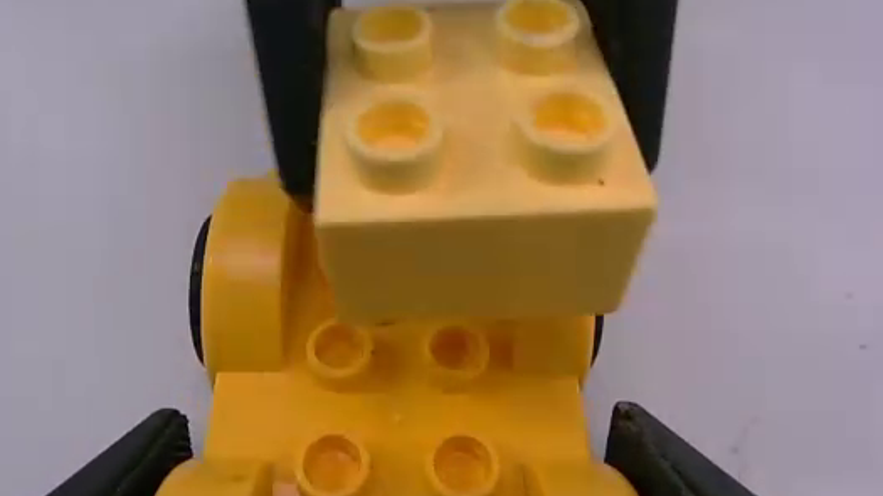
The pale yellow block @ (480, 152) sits 5 centimetres from the gripper's fingertips.
